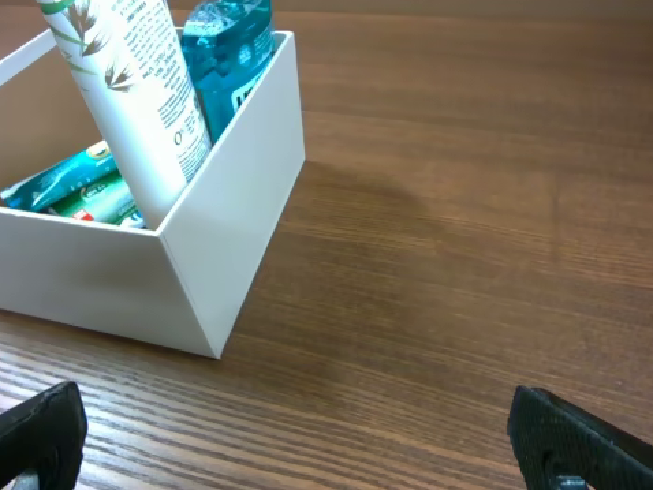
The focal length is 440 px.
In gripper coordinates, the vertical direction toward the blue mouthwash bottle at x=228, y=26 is up.
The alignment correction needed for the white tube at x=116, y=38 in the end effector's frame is 7.1 cm to the left and 7.2 cm up.
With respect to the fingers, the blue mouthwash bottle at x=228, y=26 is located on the left.
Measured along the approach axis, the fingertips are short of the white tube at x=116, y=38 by 10.4 cm.
